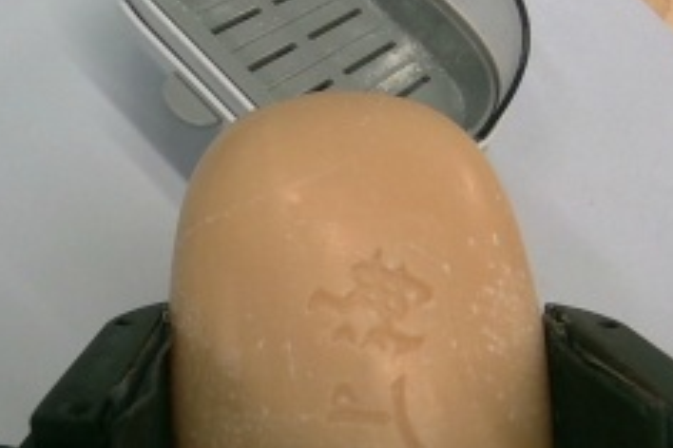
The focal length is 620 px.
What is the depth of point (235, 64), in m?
0.165
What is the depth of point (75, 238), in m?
0.207
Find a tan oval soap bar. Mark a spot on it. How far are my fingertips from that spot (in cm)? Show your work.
Where the fingertips would meet: pixel (356, 349), depth ≈ 11.2 cm
Tan oval soap bar: pixel (363, 429), depth ≈ 7.5 cm
Forward = object depth − fingertip depth = 7.5 − 11.2 = -3.7 cm
Right of the fingertips ≈ -0.2 cm
Down from the fingertips ≈ 0.7 cm
Total distance = √(forward² + right² + down²) = √((-3.7)² + (-0.2)² + 0.7²) = 3.8 cm
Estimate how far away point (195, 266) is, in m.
0.088
